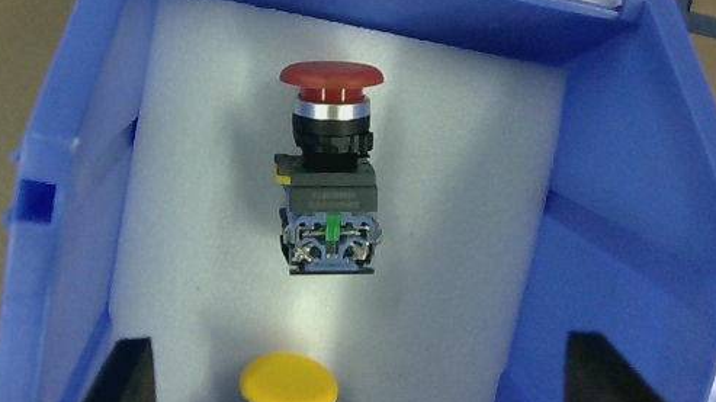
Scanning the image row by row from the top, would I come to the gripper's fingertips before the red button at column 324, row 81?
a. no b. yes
a

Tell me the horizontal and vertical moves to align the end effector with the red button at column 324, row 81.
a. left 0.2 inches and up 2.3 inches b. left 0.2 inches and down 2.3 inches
a

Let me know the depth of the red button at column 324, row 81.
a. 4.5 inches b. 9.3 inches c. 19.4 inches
b

